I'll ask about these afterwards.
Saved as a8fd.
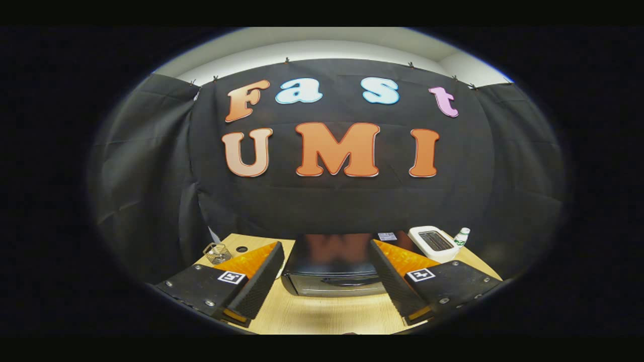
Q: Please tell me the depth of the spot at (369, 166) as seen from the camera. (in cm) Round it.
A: approx. 78 centimetres
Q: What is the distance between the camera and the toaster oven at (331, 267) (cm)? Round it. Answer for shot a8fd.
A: approx. 34 centimetres
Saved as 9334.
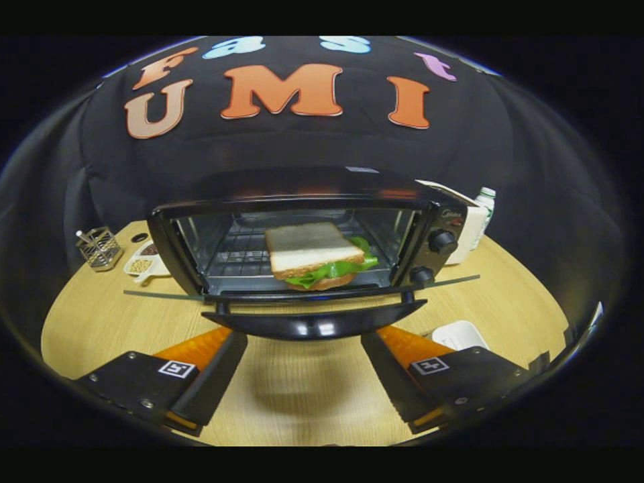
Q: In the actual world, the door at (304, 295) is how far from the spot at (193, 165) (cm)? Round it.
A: approx. 71 centimetres
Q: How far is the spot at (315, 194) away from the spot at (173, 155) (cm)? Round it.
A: approx. 75 centimetres
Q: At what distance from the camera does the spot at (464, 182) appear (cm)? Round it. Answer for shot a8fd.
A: approx. 73 centimetres
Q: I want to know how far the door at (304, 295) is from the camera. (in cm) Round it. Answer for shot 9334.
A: approx. 29 centimetres
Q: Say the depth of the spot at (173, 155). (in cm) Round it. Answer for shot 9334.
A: approx. 62 centimetres
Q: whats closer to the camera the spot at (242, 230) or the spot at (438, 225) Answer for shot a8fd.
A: the spot at (438, 225)
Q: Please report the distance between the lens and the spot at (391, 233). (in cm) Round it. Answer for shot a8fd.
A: approx. 50 centimetres
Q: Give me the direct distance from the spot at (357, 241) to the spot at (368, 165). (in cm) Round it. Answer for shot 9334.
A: approx. 55 centimetres
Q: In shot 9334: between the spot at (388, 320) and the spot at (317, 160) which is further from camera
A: the spot at (317, 160)
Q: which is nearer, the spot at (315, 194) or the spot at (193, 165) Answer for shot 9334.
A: the spot at (315, 194)
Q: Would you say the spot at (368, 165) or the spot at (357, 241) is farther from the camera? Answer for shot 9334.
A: the spot at (368, 165)
